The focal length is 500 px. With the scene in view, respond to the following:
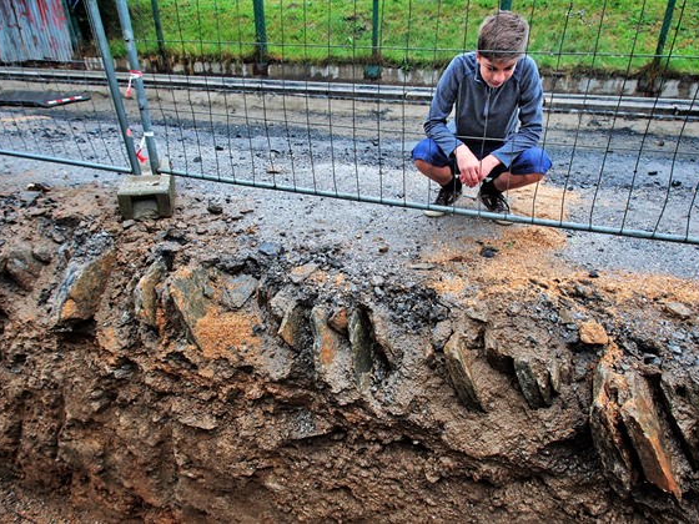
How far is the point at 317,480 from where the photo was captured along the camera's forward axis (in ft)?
9.58

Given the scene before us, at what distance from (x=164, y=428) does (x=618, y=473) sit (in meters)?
2.56

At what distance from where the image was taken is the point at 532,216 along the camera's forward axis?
3.18 meters

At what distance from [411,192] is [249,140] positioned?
2.25m

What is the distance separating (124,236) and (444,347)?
7.30 ft

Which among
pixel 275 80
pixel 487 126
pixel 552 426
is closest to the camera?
pixel 552 426

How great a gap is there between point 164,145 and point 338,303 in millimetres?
3353

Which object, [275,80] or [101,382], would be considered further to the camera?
[275,80]

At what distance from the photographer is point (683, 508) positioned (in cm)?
225

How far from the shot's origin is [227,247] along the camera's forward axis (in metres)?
3.18

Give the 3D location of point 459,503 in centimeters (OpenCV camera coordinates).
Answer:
(59, 130, 271)

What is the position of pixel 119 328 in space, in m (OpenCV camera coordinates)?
(-1.45, 0.42, 3.16)

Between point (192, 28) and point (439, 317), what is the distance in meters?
7.32

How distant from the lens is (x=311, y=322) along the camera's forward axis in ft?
9.28

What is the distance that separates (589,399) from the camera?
95.6 inches

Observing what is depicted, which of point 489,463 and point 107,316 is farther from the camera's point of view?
point 107,316

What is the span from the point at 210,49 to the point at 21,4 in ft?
9.98

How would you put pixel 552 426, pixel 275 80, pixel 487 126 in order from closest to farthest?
1. pixel 552 426
2. pixel 487 126
3. pixel 275 80

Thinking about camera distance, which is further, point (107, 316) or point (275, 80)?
point (275, 80)

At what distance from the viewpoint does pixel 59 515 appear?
12.4 ft

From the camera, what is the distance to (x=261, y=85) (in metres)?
5.70

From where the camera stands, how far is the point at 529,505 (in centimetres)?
257

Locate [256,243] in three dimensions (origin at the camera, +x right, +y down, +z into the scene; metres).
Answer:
(-0.59, -0.11, 3.18)
